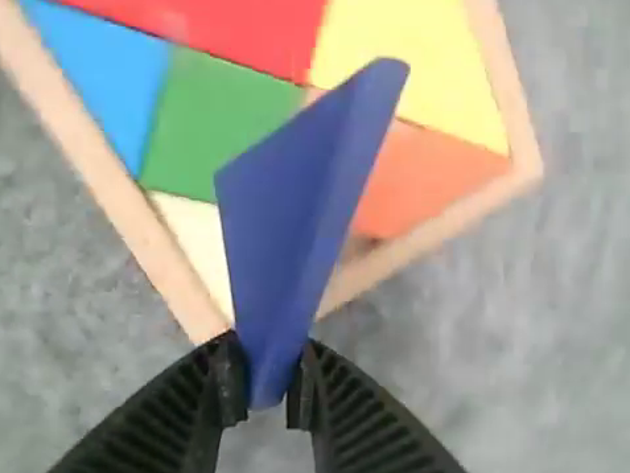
1. Could you tell me how far apart the surface at (595,216) and the surface at (293,221) really are?
It comes to 15.2 cm.
2. In this photo, does the surface at (414,36) lie less than 30 cm from the point the shot was taken from? Return a boolean.
True
3. distance from camera to the surface at (406,437)?
Somewhere near 9.7 cm.
4. camera to the surface at (595,216) distance pls
Somewhere near 22.1 cm.
5. Who is nearer to the camera, the surface at (480,8) or the surface at (567,179)?
The nearer one is the surface at (480,8).
6. What depth does the camera see the surface at (398,404) at?
10.5 cm, roughly.
7. dist the surface at (414,36) to the surface at (567,179)?
I'd say 7.9 cm.
8. Could you work out the distance between the surface at (406,437) and the surface at (398,404)?
About 0.9 cm.
